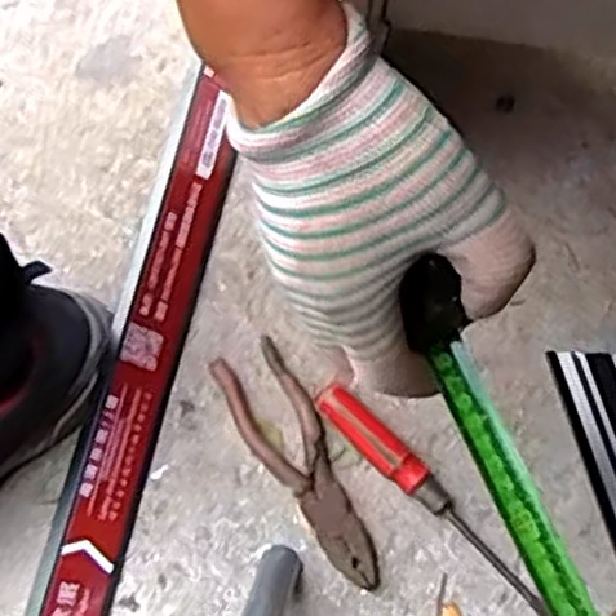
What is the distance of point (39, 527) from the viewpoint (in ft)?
2.04

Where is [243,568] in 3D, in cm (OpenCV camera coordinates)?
(-4.0, 16.5, 60.3)

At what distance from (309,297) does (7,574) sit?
1.162 feet

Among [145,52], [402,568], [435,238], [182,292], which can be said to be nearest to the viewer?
[435,238]

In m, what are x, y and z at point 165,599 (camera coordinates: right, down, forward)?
(-0.089, 0.184, 0.602)

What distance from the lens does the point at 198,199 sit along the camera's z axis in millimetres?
682

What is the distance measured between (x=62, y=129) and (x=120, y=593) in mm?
339

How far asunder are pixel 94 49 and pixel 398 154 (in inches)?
18.77

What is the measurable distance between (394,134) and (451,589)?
35.0cm

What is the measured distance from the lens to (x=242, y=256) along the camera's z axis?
68.4 centimetres

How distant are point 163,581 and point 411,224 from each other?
35.5cm

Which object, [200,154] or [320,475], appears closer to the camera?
[320,475]

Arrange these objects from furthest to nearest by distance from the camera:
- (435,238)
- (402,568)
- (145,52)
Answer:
(145,52) > (402,568) > (435,238)

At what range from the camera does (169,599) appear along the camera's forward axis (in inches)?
23.69

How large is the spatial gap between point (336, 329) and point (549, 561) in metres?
0.14

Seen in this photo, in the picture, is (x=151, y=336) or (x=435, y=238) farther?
(x=151, y=336)

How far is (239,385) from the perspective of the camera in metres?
0.64

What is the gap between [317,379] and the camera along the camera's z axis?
64.1 centimetres

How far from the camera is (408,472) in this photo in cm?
59.5

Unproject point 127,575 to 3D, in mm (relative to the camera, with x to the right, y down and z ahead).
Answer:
(-114, 170, 609)

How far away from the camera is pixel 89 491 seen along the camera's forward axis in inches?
23.89

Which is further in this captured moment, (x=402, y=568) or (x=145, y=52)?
(x=145, y=52)

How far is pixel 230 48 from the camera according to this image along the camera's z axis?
341mm
